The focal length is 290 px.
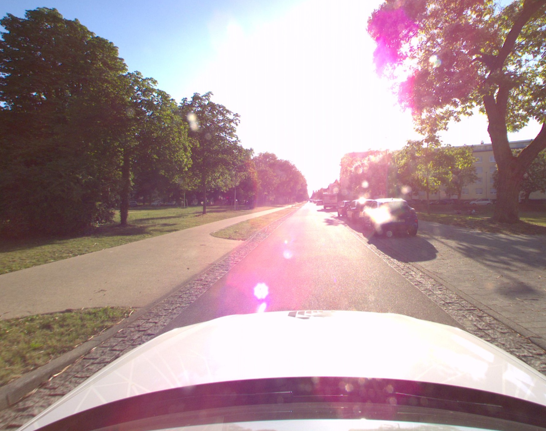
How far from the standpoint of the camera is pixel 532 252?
6791 mm

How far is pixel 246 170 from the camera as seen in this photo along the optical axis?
23.3m

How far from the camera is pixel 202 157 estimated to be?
21852 millimetres

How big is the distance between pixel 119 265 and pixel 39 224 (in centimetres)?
558

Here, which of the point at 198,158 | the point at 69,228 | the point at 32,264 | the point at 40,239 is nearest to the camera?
the point at 32,264

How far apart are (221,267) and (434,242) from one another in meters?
6.87

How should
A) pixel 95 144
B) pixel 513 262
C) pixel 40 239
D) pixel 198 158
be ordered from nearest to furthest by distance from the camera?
pixel 513 262
pixel 40 239
pixel 95 144
pixel 198 158

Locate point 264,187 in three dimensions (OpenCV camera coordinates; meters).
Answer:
(-1.13, -4.89, 51.36)

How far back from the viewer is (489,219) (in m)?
12.7

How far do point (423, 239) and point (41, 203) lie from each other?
41.9ft

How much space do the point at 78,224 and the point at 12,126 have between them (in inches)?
987

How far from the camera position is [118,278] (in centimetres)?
626

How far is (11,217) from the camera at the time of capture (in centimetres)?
1084

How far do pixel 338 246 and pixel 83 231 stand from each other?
929cm

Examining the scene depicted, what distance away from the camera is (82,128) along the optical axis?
12.0m

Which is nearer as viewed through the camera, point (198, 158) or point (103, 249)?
point (103, 249)

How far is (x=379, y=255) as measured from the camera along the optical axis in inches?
310

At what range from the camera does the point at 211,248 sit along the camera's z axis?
9.69m

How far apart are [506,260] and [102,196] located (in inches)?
495

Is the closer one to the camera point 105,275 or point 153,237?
point 105,275

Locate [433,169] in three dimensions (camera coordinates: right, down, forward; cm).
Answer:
(1222, -343, 2066)

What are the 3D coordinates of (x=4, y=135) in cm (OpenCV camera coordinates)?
(-2235, -674, 2736)

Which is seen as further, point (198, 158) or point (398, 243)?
point (198, 158)
